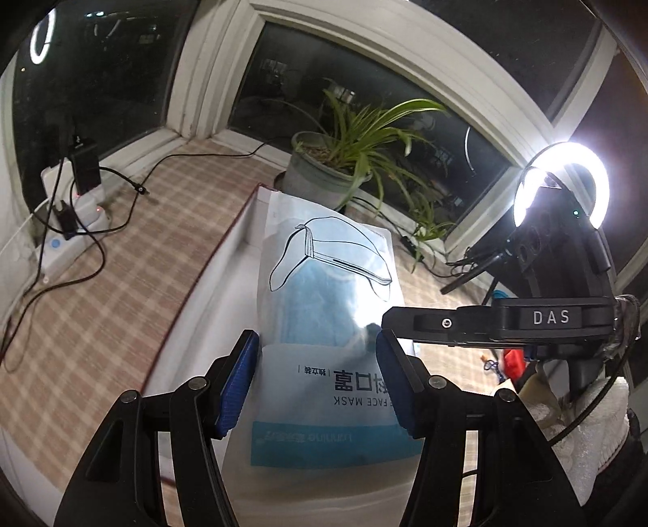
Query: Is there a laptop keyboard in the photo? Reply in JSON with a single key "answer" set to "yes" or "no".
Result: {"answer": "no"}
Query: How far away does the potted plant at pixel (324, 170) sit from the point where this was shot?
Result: 0.365 m
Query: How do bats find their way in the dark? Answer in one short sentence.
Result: Many bats make high-pitched sounds and listen for the echoes.
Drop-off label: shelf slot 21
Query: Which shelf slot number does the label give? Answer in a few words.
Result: Slot 21
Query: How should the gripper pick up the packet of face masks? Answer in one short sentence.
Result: Pinch it gently by the sides so the soft packaging isn't crushed or torn.
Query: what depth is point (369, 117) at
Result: 0.345 m
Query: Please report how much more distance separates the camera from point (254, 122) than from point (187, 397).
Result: 0.438 m
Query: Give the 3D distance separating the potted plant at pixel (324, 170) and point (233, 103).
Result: 0.325 m
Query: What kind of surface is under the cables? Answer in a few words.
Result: A brown checkered covering
